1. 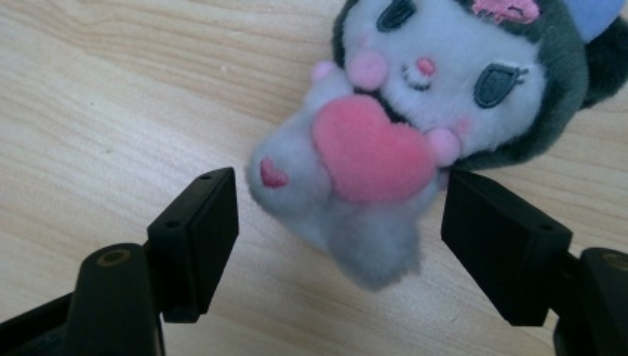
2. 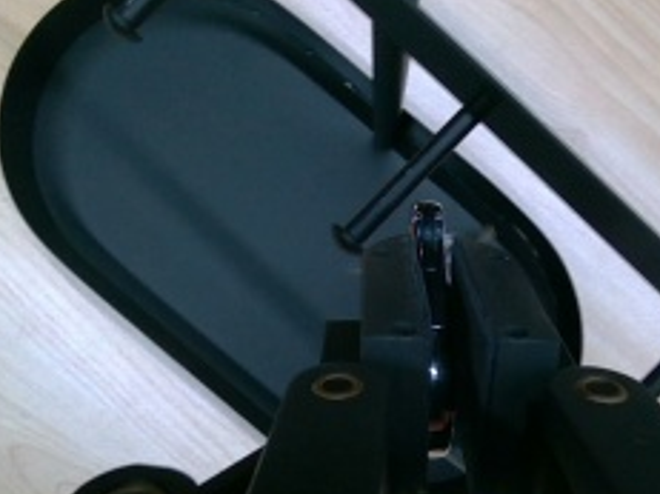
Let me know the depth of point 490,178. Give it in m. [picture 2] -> Point 490,178 sits about 0.311m away.
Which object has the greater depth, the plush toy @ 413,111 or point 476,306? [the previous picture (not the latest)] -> Point 476,306 is the farther one.
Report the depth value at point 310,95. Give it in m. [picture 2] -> Roughly 0.315m from the viewpoint.
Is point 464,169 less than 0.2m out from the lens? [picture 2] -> no
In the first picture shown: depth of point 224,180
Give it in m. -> 0.089m from the camera.
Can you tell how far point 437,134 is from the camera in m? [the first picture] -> Depth: 0.082m.
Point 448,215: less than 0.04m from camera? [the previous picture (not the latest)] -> no
